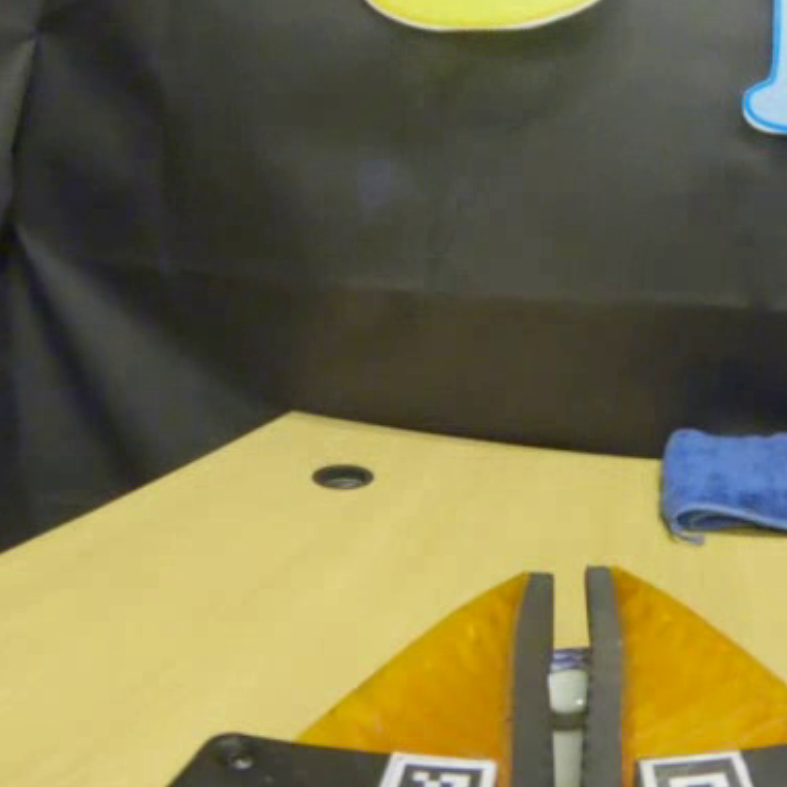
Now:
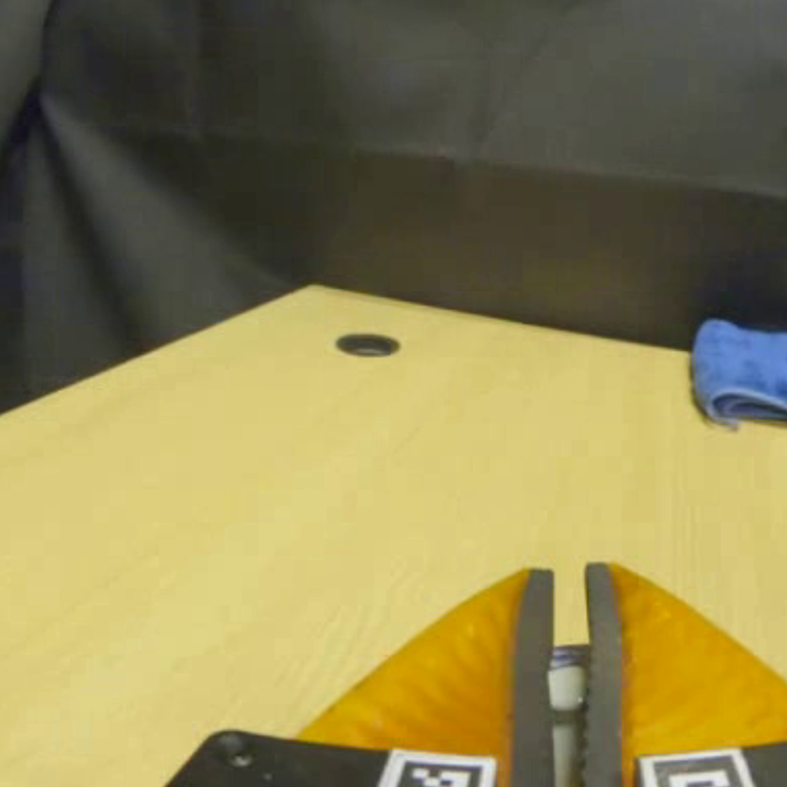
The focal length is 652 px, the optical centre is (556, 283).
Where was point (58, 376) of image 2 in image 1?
[57, 508]
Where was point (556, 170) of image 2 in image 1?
[514, 292]
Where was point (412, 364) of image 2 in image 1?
[385, 494]
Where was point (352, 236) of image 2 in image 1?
[322, 366]
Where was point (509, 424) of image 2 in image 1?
[478, 556]
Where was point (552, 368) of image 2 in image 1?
[523, 490]
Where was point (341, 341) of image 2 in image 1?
[318, 474]
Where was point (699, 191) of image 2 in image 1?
[656, 303]
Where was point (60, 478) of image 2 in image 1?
[65, 624]
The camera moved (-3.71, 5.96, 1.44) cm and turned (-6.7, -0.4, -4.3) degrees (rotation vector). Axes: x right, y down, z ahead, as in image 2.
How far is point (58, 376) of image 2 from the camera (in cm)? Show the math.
In image 1: (57, 508)
Lens distortion: too large to triangulate
Estimated depth ~ 69.4 cm
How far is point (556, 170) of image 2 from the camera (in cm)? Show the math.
In image 1: (514, 292)
Lens distortion: too large to triangulate
Estimated depth ~ 65.1 cm
